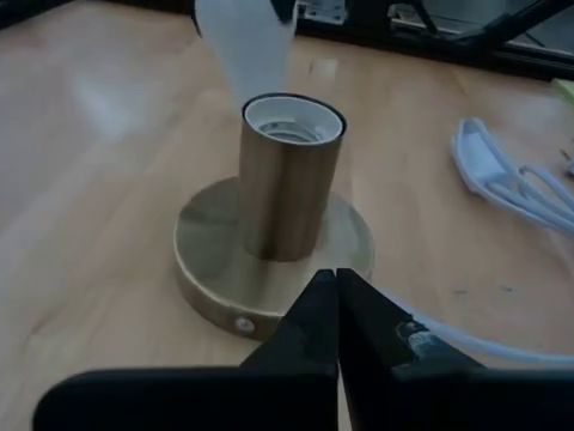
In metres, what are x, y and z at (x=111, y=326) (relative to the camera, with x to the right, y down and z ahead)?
(-0.072, 0.046, 0.161)

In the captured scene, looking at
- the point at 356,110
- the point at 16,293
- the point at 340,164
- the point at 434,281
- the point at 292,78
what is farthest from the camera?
the point at 292,78

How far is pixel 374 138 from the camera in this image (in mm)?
315

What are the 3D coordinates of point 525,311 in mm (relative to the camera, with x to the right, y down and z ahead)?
(124, 50, 195)

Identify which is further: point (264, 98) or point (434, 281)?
point (434, 281)

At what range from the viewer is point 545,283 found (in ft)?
0.697

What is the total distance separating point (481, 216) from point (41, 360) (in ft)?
0.828

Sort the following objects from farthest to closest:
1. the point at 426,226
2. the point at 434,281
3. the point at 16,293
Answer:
the point at 426,226 → the point at 434,281 → the point at 16,293

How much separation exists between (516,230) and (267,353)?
0.785 feet

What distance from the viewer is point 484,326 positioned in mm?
185

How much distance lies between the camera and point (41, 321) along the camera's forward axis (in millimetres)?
158

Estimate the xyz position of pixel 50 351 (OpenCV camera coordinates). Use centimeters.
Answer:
(-9.0, 5.2, 15.0)

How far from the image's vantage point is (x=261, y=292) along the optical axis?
0.165 meters

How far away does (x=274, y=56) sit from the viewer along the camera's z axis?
223mm

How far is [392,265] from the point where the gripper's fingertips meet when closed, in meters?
0.109

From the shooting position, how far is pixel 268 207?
159 mm

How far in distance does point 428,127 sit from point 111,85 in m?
0.273

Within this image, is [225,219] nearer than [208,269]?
No

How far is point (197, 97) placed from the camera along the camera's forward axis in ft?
1.065

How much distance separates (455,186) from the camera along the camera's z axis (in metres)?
0.276

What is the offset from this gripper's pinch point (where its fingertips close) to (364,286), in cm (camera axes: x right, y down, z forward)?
(0.5, -0.3, -1.8)

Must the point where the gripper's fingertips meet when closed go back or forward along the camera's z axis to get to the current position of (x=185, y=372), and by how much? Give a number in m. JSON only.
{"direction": "back", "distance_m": 0.073}

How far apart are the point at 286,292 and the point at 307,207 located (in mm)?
38

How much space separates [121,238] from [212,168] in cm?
7.8

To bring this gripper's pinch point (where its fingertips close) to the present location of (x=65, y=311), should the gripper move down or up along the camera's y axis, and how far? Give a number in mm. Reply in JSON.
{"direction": "down", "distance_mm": 20}

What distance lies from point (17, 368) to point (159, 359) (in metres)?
0.050

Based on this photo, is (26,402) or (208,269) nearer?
(26,402)
